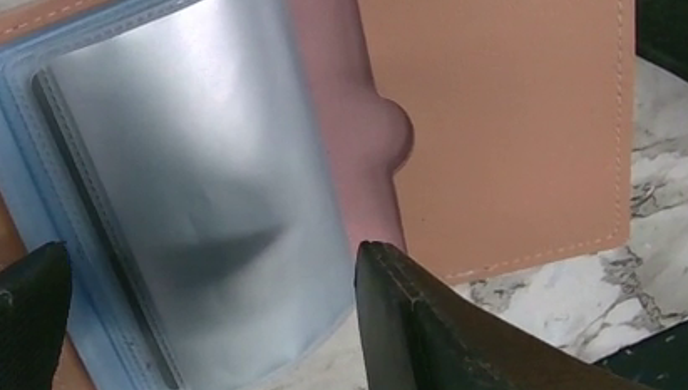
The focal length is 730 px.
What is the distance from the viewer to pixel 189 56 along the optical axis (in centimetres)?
14.1

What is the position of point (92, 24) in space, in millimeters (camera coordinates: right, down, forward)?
(-49, -33, 134)

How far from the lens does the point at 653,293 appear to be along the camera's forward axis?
286 millimetres

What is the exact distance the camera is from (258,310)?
170 millimetres

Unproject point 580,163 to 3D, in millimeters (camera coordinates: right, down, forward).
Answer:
(57, -8, 188)

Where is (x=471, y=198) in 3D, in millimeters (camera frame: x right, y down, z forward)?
(31, 1, 189)

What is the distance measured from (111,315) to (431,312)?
8.4 centimetres

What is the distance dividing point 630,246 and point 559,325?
37 mm

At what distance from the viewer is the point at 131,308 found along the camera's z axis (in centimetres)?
15.8

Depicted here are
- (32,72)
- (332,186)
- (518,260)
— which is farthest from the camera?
(518,260)

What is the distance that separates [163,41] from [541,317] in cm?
17.3

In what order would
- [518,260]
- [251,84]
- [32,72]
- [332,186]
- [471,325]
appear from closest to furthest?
[471,325], [32,72], [251,84], [332,186], [518,260]

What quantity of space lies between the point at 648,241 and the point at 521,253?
0.094 meters

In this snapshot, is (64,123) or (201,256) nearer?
(64,123)

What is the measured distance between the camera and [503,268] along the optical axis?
203 mm

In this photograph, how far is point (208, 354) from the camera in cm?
16.8

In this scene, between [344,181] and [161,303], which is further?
[344,181]

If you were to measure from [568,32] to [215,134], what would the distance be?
3.27 inches

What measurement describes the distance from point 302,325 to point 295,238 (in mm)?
23

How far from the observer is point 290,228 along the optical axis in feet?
0.555

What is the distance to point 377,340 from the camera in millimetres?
131

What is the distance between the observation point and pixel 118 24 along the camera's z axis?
0.134 m

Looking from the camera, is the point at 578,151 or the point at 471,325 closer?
the point at 471,325
